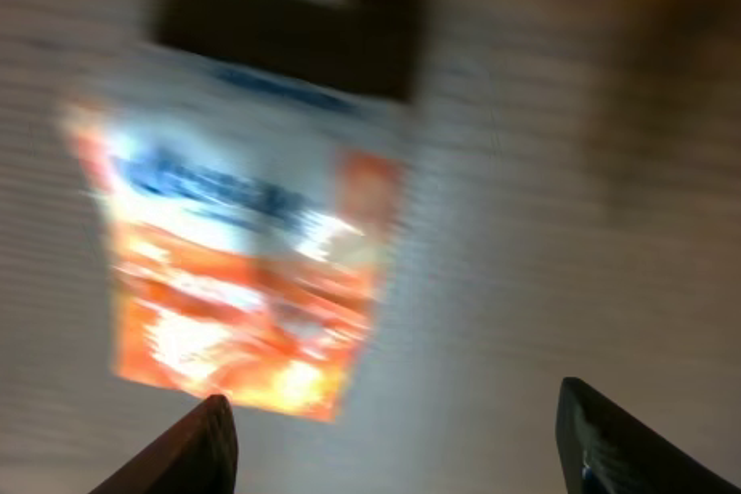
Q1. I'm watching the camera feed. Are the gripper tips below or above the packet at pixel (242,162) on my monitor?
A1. Below.

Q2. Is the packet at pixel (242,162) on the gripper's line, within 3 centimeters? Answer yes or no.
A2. No.

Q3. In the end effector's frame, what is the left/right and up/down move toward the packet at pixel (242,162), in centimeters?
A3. 2.2 left and 4.8 up

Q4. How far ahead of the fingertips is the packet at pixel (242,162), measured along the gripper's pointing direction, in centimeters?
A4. 0.8

